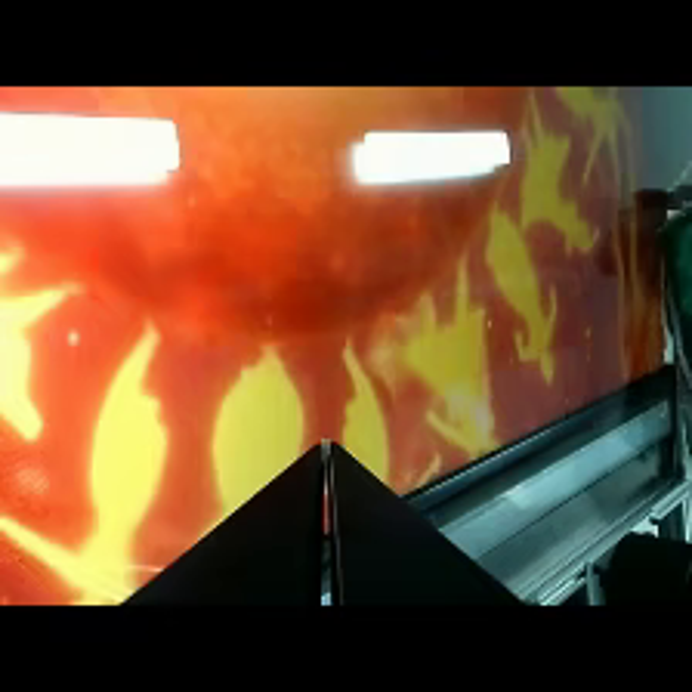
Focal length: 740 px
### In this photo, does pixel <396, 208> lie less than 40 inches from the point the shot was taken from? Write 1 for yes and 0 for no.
1

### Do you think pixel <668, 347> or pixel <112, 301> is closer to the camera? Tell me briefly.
Depth-wise, of pixel <668, 347> and pixel <112, 301>, the nearer is pixel <112, 301>.

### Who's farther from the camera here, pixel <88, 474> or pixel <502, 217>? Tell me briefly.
As for pixel <88, 474> and pixel <502, 217>, the farther away is pixel <502, 217>.

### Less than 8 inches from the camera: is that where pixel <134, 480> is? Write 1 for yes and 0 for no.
0

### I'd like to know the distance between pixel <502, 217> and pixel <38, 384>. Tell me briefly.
The segment joining pixel <502, 217> and pixel <38, 384> has a length of 16 inches.

